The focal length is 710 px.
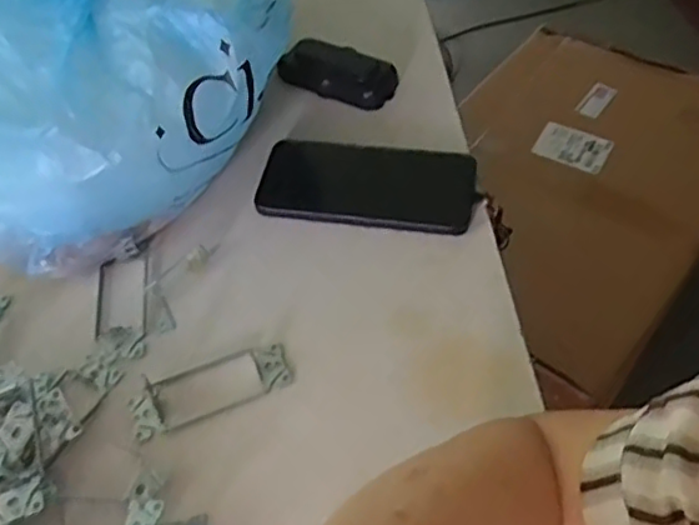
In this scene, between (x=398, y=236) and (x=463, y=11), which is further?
(x=463, y=11)

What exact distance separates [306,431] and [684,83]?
0.901 metres

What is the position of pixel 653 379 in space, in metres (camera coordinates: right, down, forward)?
(0.696, 0.267, 1.616)

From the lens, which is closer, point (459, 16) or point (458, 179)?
point (458, 179)

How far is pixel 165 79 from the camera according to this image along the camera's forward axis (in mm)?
454

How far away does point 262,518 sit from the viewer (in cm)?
41.4

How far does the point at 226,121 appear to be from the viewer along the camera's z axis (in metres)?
0.485

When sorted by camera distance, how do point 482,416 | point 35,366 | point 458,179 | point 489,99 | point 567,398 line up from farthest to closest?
1. point 489,99
2. point 567,398
3. point 458,179
4. point 35,366
5. point 482,416

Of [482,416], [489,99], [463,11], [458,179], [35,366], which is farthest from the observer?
[463,11]

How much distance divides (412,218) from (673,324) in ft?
4.177

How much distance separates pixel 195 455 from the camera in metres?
0.438

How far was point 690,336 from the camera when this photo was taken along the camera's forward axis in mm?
1588

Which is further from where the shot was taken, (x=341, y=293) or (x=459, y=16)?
(x=459, y=16)

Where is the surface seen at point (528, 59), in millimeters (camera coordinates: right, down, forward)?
(305, -345, 1201)

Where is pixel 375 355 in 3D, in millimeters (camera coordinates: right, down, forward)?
(17, 62, 470)

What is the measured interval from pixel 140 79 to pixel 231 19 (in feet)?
0.233

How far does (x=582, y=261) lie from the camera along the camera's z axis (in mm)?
992

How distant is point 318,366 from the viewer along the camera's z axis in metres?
0.469

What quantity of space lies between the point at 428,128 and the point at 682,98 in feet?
2.156

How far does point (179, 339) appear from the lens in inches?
19.26

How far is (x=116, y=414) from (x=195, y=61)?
0.236 metres

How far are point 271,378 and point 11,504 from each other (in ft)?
0.540

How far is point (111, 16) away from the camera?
473mm
